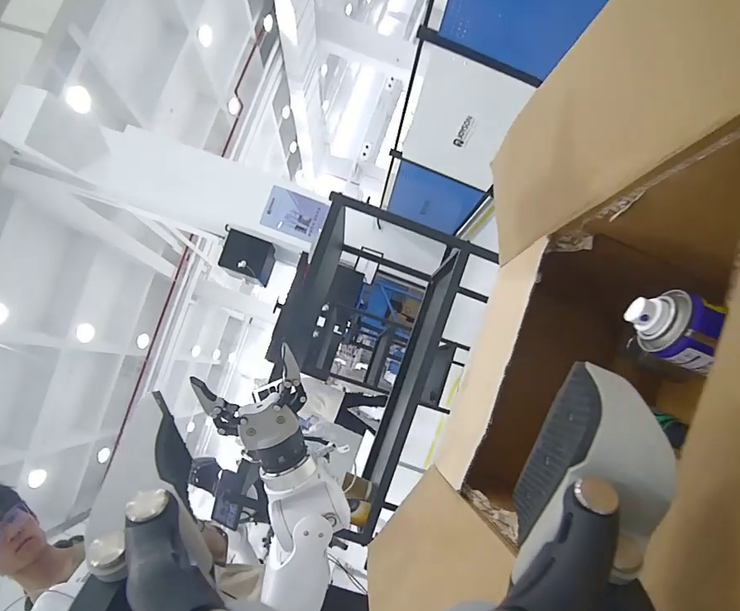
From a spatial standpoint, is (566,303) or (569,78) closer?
(569,78)

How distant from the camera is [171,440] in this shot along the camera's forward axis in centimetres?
9.8

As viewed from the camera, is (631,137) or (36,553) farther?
(36,553)

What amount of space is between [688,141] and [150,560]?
27.4 centimetres

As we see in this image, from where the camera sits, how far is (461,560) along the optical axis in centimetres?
24.8

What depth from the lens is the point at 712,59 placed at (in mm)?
186

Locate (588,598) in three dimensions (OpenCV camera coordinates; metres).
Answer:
(0.035, 0.048, 0.058)

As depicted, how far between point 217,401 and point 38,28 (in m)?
3.92

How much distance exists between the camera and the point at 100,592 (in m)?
0.07

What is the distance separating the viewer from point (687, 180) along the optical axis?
8.42 inches

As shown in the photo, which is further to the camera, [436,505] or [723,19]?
[436,505]

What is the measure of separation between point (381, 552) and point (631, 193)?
37.1 centimetres

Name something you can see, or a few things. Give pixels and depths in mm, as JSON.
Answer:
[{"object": "spray can", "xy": [670, 320], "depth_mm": 244}]

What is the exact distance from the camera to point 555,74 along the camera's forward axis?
330mm

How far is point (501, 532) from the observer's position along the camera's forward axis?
0.794 ft

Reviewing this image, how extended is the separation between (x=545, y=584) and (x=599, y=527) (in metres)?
0.01

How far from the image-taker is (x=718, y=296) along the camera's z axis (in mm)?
318

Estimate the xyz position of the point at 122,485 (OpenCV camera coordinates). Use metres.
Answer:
(-0.055, 0.040, 0.083)
